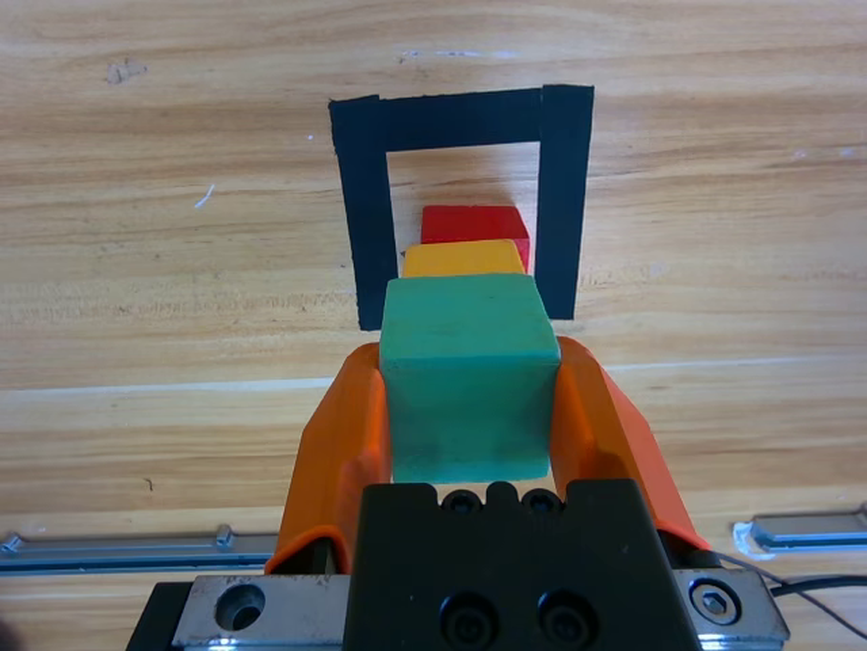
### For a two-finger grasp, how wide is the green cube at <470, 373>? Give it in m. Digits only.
0.039

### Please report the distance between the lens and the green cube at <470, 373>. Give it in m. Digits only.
0.122

